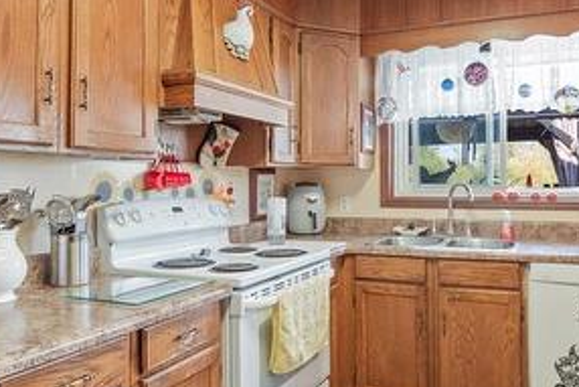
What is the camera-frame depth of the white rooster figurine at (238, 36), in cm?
238.7
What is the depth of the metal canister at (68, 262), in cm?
177.1
